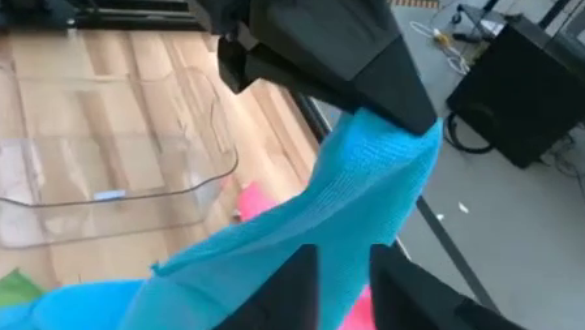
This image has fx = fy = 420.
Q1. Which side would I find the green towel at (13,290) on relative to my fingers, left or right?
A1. Should be left.

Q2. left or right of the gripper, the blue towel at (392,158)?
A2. Right!

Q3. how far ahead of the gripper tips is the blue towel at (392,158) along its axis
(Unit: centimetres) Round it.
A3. 6 centimetres.

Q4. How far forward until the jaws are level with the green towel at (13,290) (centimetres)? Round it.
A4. About 24 centimetres.

